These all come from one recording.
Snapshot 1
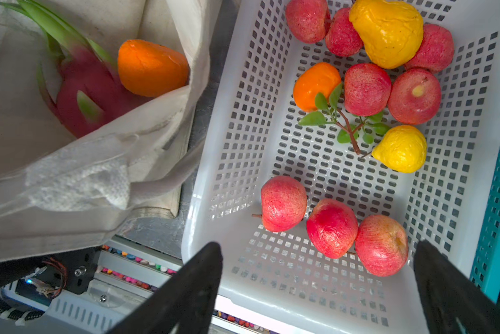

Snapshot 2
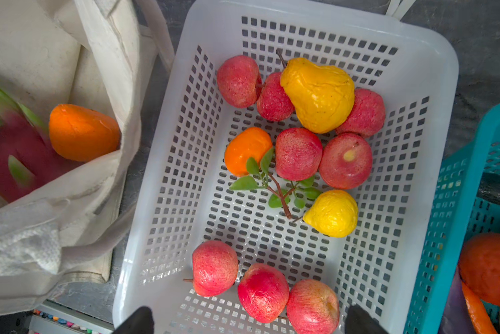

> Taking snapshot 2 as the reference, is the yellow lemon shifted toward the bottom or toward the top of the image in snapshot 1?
toward the top
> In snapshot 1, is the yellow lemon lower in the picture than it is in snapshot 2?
no
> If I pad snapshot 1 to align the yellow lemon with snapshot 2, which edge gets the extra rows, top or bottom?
top
